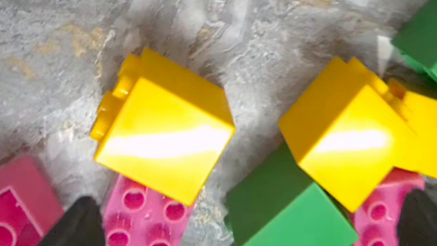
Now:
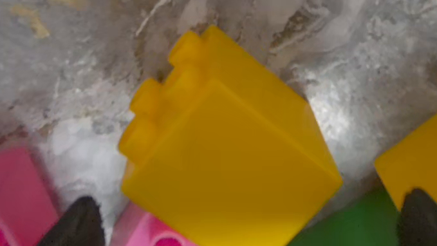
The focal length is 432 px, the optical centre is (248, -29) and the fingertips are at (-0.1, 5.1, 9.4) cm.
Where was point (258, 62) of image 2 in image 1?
[181, 66]
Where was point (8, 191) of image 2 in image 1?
[21, 183]
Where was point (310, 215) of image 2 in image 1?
[237, 167]
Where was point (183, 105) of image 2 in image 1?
[125, 98]
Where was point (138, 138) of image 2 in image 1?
[100, 127]
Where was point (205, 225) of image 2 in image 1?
[152, 174]
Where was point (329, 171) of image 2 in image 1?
[230, 126]
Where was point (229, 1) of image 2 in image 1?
[154, 29]
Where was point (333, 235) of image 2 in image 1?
[258, 181]
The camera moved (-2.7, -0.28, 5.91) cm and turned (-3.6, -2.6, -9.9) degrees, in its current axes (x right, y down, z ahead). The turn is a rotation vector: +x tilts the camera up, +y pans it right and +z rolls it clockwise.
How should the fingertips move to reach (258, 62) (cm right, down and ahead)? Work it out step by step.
In image 1: (181, 66)
Lens distortion: small
Corrected for the turn = (181, 66) rotated by (3.6, 2.6, 9.9) degrees = (189, 27)
Disparity in x = 189 - 258 = -69 px
Pixels from centre = 189 - 248 = -59 px
Depth = (focal length * move right - pixels from centre * move ahead) / disparity = (432 * (-2.7) - (-59) * 5.91) / (-69) = (-1166.4 - (-348.69)) / (-69) = -817.71 / (-69) = 11.9 cm
Right of the camera ~ 0.3 cm
Down from the camera ~ 2.3 cm
From the fingertips = (right, down, depth) - fingertips = (0.3, 2.3, 11.9) - (-0.1, 5.1, 9.4) = (0.4, -2.8, 2.5) cm
Between the fingers? no
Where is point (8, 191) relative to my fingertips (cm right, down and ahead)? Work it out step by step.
In image 1: (21, 183)
Lens distortion: small
Corrected for the turn = (21, 183) rotated by (3.6, 2.6, 9.9) degrees = (22, 108)
Disparity in y = 108 - 191 = -83 px
Pixels from centre = 108 - (-29) = 137 px
Depth = (focal length * move down - pixels from centre * move ahead) / disparity = (432 * (-0.28) - 137 * 5.91) / (-83) = (-120.96 - 809.67) / (-83) = -930.63 / (-83) = 11.2 cm
Right of the camera ~ -6.2 cm
Down from the camera ~ 5.3 cm
From the fingertips = (right, down, depth) - fingertips = (-6.2, 5.3, 11.2) - (-0.1, 5.1, 9.4) = (-6.1, 0.2, 1.8) cm
Between the fingers? no
